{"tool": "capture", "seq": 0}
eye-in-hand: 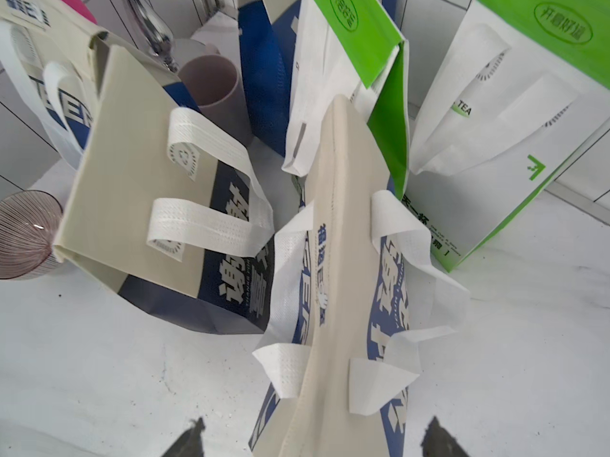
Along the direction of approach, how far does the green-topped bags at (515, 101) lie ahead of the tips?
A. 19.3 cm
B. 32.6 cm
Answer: A
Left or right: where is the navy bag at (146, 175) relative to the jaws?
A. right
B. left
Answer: B
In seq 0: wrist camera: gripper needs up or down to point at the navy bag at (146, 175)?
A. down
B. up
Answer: B
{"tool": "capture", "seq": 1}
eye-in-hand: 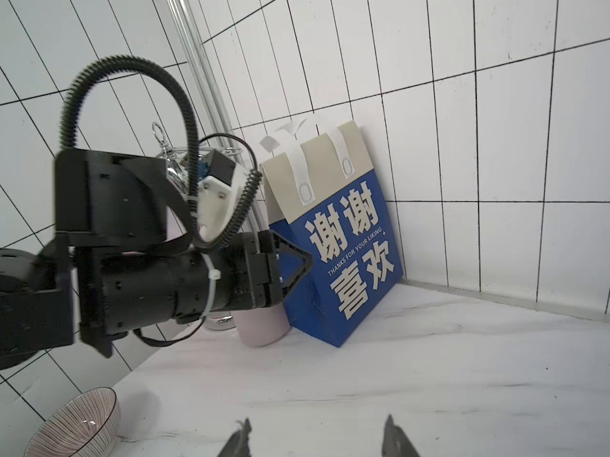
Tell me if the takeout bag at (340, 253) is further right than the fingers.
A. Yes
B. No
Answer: A
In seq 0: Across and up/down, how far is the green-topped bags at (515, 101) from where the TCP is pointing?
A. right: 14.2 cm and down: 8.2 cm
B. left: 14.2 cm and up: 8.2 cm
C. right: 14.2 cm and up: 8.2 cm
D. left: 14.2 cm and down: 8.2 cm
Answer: C
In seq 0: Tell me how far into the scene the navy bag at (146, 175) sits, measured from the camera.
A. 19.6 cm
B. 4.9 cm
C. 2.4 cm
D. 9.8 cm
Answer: A
